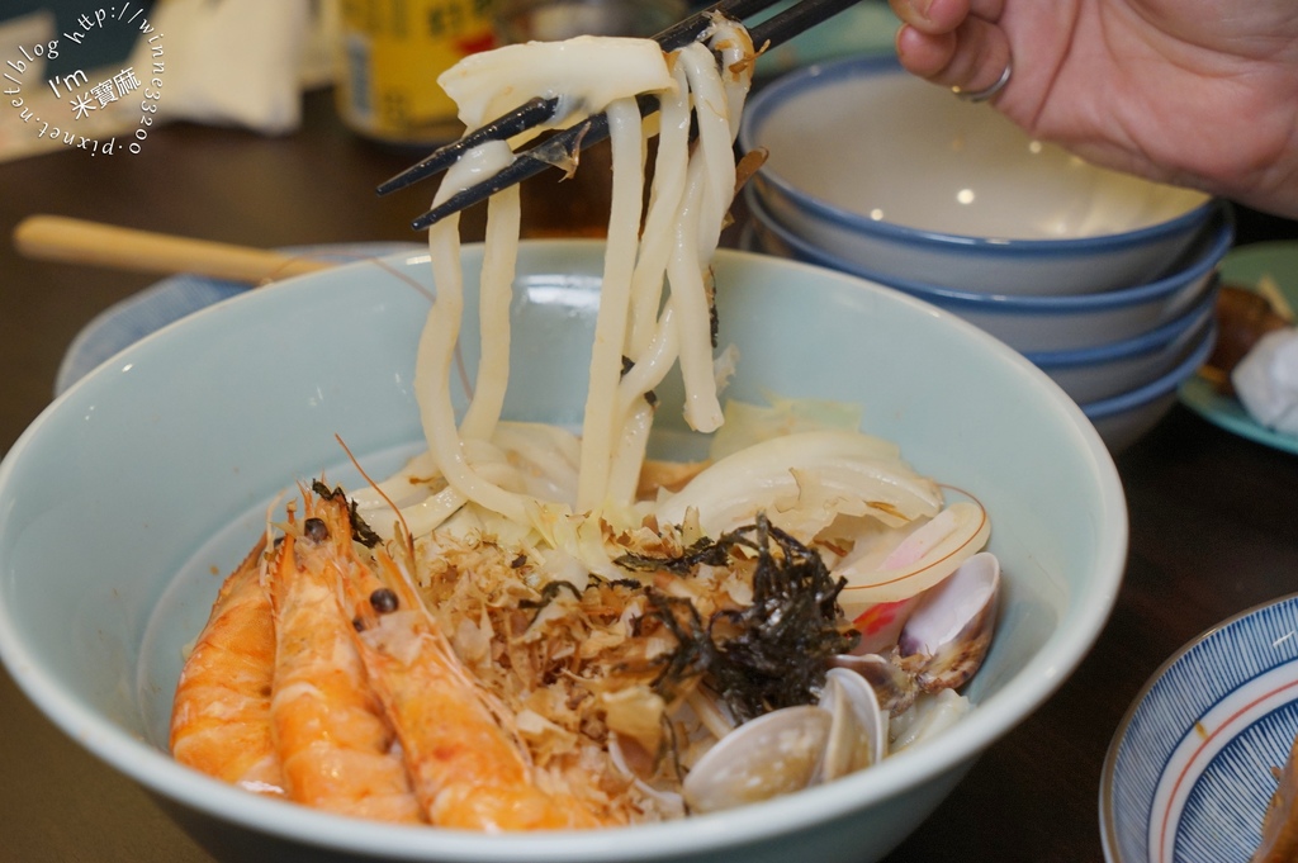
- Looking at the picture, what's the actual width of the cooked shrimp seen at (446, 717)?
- Somewhere near 1.9 centimeters.
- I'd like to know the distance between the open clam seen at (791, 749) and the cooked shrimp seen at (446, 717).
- They're about 6.6 centimeters apart.
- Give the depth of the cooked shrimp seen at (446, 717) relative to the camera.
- The depth is 28.8 centimeters.
